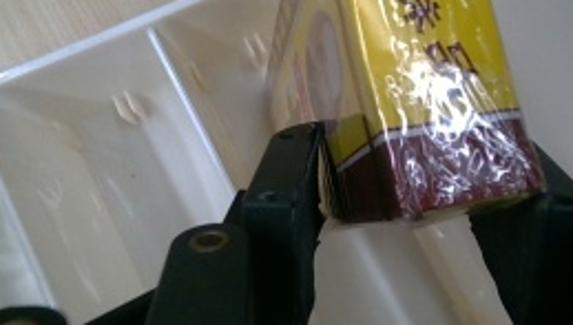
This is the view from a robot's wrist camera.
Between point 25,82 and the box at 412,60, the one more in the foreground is the box at 412,60.
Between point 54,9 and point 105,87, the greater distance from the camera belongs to point 54,9.
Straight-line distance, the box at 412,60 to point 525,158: 0.8 inches.
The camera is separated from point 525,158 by 2.5 inches.
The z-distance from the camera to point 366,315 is 7.1 inches.
